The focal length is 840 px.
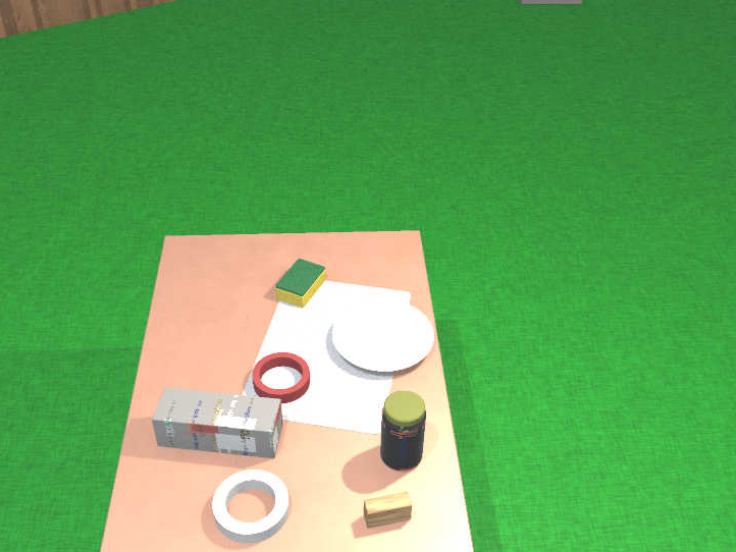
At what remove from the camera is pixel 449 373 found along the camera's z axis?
2.388 m

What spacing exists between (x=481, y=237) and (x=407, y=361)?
140.9 cm

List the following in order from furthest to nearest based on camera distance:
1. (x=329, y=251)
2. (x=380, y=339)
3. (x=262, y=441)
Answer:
(x=329, y=251)
(x=380, y=339)
(x=262, y=441)

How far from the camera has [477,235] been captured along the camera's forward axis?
2870mm

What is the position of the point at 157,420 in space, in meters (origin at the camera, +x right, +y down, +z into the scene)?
(-0.333, 0.228, 1.339)

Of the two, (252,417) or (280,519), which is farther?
(252,417)

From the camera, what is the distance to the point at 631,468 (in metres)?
2.148

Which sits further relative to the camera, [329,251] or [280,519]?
[329,251]

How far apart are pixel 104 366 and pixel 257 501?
4.025 feet

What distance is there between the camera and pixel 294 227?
288.8 cm

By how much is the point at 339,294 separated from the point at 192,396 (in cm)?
40.5

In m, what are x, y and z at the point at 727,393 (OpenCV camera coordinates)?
(1.003, 0.329, 2.346)

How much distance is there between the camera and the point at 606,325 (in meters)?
2.546

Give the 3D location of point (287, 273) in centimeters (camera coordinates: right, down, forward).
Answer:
(-15.7, -0.5, 165.9)

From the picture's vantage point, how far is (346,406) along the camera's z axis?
145.2cm

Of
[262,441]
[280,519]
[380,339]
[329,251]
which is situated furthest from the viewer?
[329,251]

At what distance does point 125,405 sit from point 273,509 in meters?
1.133

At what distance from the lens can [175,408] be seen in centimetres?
135.7

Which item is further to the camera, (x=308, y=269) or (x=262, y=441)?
(x=308, y=269)

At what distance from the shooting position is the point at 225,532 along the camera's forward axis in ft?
4.107

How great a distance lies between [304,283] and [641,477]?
42.26 inches

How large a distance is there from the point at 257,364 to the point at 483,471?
2.876ft

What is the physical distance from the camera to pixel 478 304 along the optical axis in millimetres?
2609
